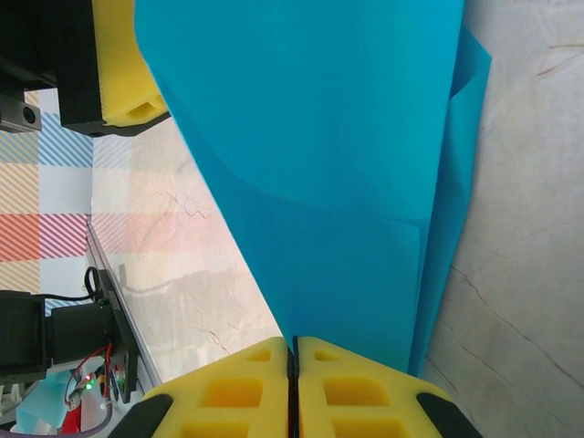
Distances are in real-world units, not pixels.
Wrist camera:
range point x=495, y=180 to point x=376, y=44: 4 centimetres.
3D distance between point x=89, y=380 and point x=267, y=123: 44 centimetres.
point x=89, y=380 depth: 41 centimetres.
